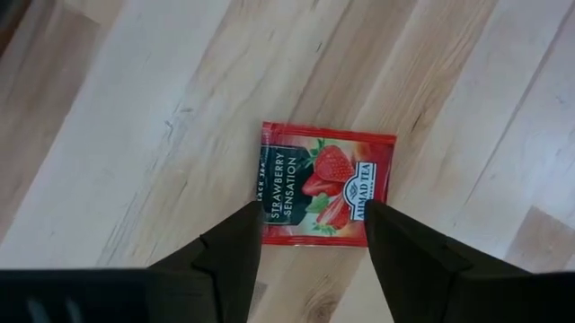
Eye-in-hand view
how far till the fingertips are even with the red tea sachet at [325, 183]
2.0 in
